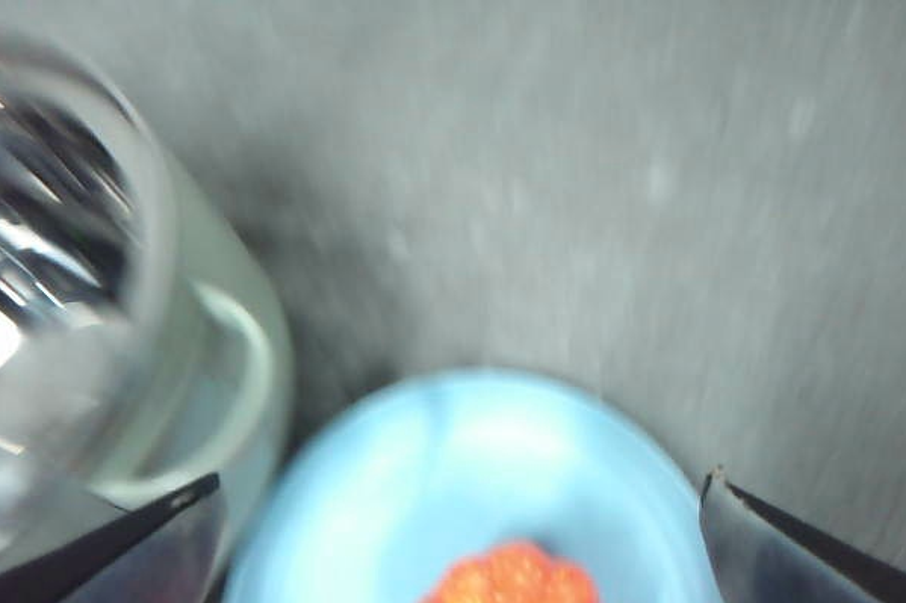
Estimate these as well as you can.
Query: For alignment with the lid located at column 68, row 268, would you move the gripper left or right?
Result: Left
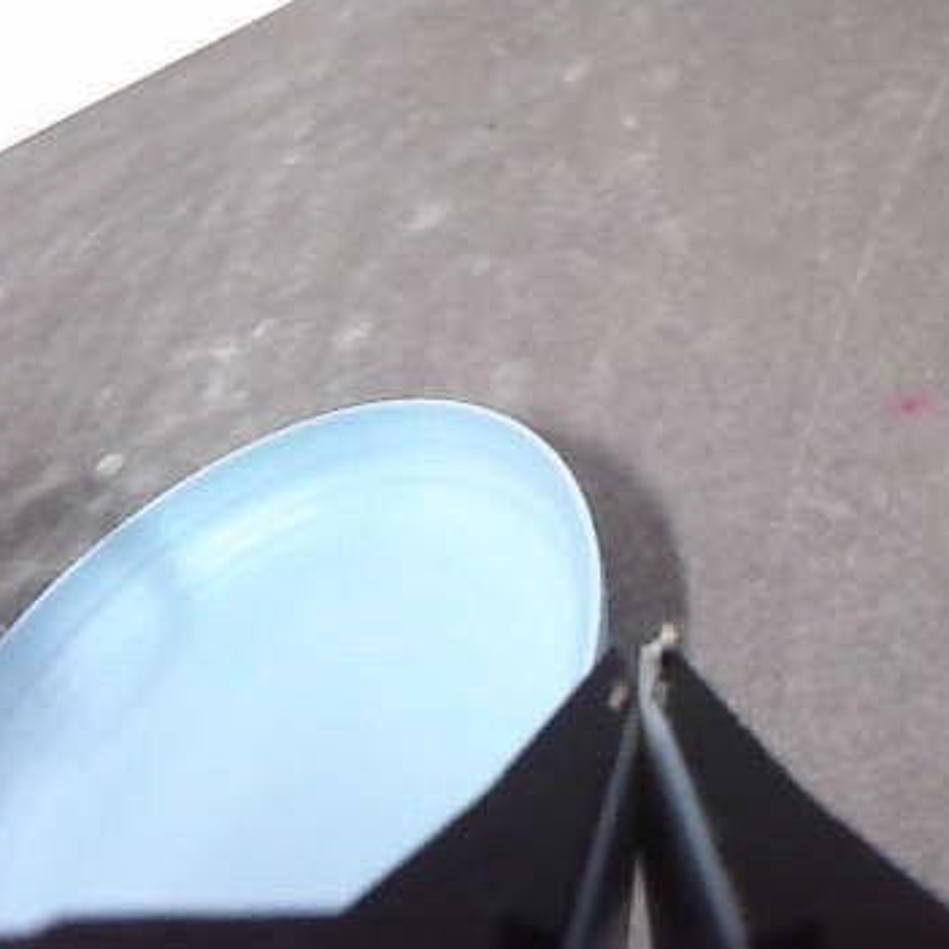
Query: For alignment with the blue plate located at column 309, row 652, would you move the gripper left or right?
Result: Left
